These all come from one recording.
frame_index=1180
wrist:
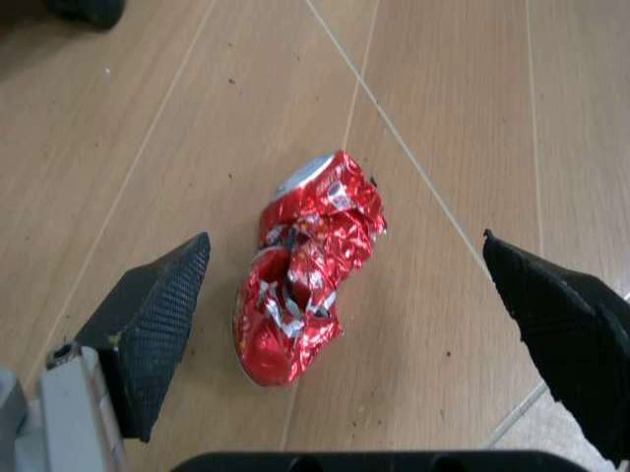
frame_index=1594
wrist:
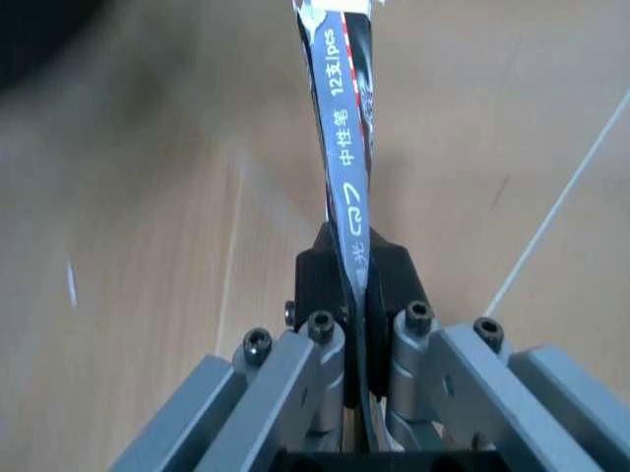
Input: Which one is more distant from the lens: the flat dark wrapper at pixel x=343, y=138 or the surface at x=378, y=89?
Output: The surface at x=378, y=89.
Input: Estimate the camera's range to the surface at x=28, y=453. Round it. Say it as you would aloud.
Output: Twenty-two centimetres.
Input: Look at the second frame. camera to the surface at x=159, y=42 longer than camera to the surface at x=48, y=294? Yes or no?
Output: Yes.
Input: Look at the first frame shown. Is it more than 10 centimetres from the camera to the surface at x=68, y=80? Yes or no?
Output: Yes.
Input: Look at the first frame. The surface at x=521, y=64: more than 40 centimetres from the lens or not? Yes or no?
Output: No.
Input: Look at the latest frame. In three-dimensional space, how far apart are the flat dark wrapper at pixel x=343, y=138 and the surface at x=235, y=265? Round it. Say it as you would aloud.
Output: Sixteen centimetres.
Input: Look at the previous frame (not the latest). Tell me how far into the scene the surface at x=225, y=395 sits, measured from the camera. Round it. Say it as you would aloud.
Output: Eighteen centimetres.
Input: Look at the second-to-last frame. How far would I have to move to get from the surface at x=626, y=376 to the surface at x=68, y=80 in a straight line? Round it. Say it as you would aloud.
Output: Thirty-four centimetres.
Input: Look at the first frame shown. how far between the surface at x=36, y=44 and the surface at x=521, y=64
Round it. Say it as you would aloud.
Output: Forty-three centimetres.
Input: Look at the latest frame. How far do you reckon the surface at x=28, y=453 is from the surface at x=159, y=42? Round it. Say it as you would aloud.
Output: Thirty-one centimetres.
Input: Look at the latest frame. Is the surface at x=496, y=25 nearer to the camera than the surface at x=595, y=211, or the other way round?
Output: The surface at x=595, y=211.
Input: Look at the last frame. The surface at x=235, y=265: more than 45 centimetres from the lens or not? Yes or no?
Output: No.
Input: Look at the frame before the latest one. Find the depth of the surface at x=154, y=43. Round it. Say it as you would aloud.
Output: Twenty-seven centimetres.
